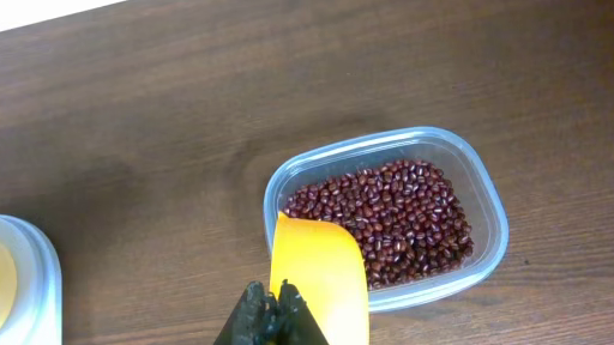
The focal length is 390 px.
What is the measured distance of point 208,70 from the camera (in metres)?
0.418

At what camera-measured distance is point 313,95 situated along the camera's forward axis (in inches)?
15.76

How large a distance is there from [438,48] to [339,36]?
10.4 cm

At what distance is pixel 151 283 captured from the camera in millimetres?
338

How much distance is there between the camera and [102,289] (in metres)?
0.337

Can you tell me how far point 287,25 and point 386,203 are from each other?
0.242 m

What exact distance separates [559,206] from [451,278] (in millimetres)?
155

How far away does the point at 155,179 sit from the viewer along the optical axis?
14.72 inches

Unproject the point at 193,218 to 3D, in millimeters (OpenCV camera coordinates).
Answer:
(-106, 43, 358)

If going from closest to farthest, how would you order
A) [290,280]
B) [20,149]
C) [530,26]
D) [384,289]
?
1. [290,280]
2. [384,289]
3. [20,149]
4. [530,26]

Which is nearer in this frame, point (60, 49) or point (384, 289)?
point (384, 289)

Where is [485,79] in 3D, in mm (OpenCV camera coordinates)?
(176, -93, 398)

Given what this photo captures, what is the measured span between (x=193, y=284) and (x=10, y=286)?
142 mm

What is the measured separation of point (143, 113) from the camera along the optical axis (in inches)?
15.83

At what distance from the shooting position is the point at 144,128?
0.395 metres

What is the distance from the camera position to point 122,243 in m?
0.352

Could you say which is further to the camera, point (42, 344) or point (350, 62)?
point (350, 62)

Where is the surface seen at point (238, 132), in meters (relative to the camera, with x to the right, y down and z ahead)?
(-0.070, -0.041, 0.388)

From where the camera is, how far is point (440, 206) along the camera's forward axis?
31.1cm

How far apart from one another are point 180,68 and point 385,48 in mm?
225

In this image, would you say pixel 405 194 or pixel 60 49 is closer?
pixel 405 194

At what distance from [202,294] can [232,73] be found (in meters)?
0.228

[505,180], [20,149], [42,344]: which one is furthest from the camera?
[20,149]
